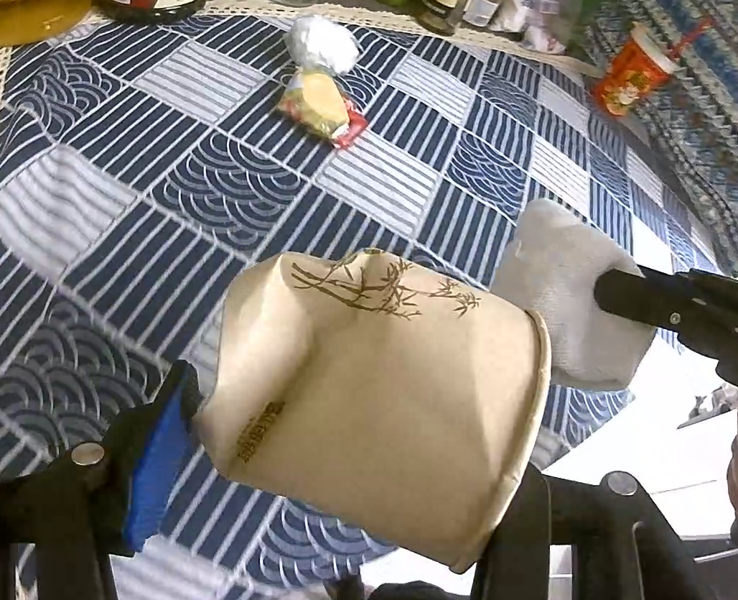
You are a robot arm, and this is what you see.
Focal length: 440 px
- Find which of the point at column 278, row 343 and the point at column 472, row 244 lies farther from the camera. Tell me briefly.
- The point at column 472, row 244.
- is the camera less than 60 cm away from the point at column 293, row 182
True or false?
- True
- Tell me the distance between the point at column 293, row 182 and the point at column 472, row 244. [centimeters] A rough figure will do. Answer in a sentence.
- They're about 13 cm apart.
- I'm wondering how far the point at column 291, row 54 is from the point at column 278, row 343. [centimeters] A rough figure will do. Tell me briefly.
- Best guess: 29 cm.
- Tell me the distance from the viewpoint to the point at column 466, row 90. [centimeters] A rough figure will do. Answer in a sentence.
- I'd estimate 39 cm.
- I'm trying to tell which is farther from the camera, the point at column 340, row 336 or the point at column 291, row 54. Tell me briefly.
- The point at column 291, row 54.
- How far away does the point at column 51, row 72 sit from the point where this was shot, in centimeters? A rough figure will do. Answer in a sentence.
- That's 22 cm.
